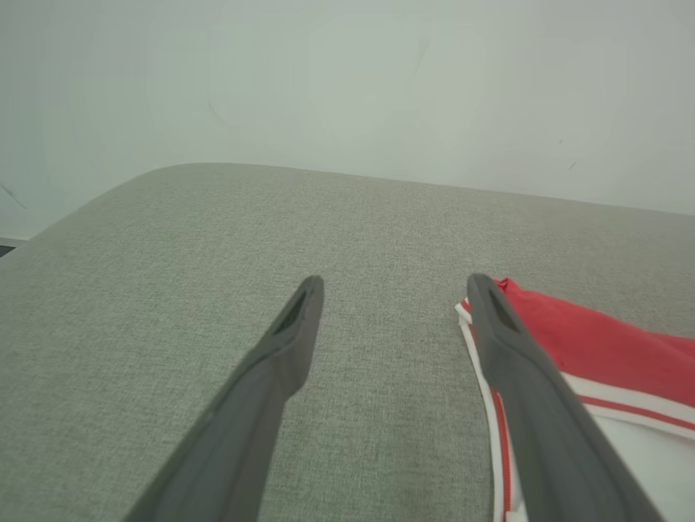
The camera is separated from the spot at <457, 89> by 513 millimeters.
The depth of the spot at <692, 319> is 210 millimeters.
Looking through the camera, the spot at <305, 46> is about 519 millimeters away.
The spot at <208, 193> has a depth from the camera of 372 millimeters.
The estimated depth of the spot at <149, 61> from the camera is 558 millimeters.
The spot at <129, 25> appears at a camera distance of 536 millimeters.
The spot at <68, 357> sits 205 millimeters from the camera.
